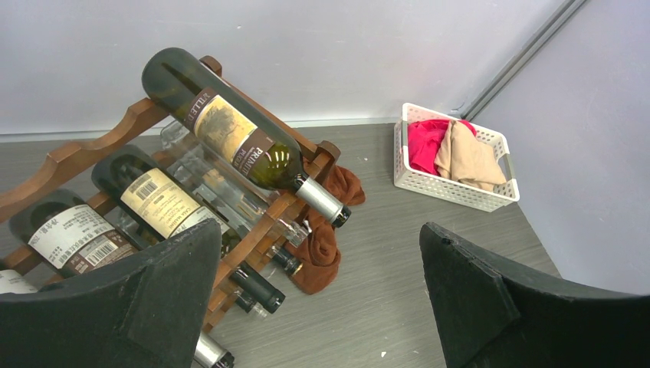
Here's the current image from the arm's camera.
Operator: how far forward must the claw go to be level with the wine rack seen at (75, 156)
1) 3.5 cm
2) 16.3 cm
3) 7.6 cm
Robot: 2)
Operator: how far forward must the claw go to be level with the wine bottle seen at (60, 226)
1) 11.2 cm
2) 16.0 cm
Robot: 1)
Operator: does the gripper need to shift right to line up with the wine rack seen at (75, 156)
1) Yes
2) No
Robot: 2)
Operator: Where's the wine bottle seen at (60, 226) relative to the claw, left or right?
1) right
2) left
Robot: 2)
